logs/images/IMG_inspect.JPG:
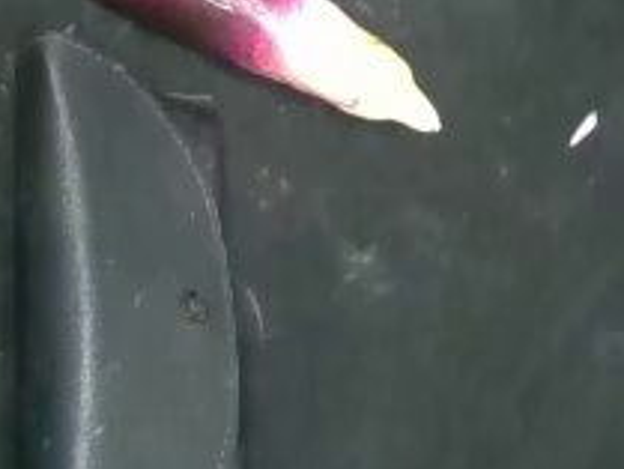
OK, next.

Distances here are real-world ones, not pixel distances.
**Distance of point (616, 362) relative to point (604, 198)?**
Roughly 6.7 cm in a straight line.

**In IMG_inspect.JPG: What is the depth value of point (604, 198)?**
Roughly 40.7 cm.

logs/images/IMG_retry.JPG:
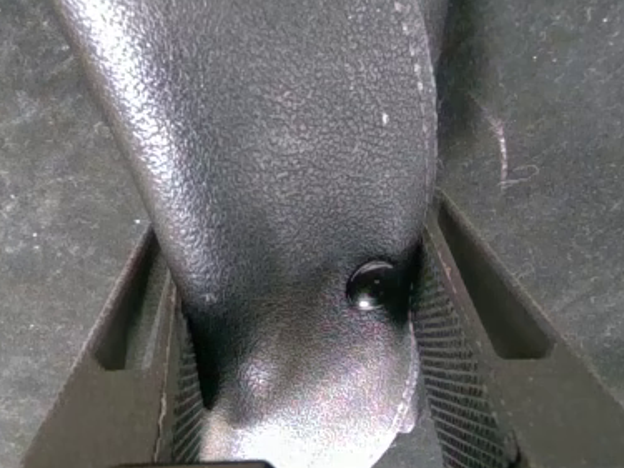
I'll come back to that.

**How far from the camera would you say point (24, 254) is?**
It's about 13.3 cm away.

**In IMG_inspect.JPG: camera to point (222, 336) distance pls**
It's 29.2 cm away.

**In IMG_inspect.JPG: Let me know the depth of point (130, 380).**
I'd say 26.8 cm.

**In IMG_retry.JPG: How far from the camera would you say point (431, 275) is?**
Its depth is about 9.4 cm.

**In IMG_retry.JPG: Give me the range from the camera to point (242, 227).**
About 8.5 cm.

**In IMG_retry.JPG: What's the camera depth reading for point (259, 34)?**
7.2 cm from the camera.

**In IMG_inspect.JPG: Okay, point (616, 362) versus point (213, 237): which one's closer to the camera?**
Point (213, 237) is the nearer one.

